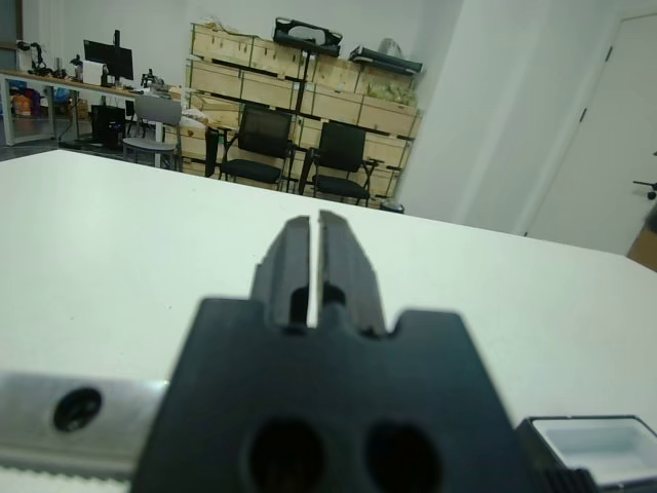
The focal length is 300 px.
Verify: point column 190, row 104 has smaller depth from the camera than point column 510, row 91.
no
Verify: point column 272, row 53 has smaller depth from the camera than point column 638, row 290.
no
What is the distance between the camera and point column 224, row 149 (metres)? No need to be exact. Leave out the unit.
2.3
point column 553, row 62 further than 4 m from cam
no
Let me know the depth of point column 485, row 50. Report lengths in metres. No need to be exact. Leave out the unit.
2.0
